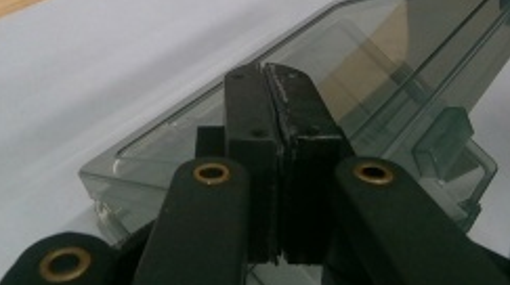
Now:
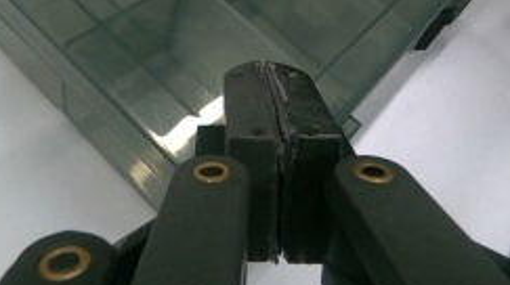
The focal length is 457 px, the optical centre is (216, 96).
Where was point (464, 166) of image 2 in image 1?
out of view
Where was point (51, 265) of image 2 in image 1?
on the gripper
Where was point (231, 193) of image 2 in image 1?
on the gripper
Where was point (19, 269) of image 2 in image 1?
on the gripper
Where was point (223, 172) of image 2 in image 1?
on the gripper
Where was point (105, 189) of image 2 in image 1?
out of view
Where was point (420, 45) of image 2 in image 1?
hidden
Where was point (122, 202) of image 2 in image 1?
out of view
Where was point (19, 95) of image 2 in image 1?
out of view
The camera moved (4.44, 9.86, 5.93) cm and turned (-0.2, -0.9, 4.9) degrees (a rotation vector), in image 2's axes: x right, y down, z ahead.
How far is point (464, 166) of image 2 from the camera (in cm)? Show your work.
Match in image 1: out of view, so can't triangulate
Depth by eye ≈ 18.6 cm
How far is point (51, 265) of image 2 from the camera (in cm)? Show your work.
Match in image 1: it moves with the camera, so can't triangulate
Depth by eye ≈ 5.8 cm
